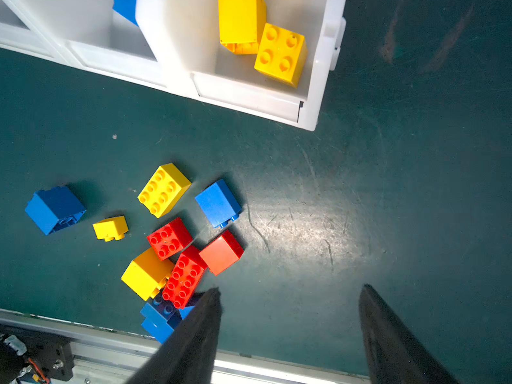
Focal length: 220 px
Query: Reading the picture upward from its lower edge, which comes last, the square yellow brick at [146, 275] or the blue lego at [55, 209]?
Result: the blue lego
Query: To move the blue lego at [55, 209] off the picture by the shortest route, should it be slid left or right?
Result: left
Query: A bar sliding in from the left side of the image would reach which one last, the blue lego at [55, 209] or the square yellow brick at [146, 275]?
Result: the square yellow brick
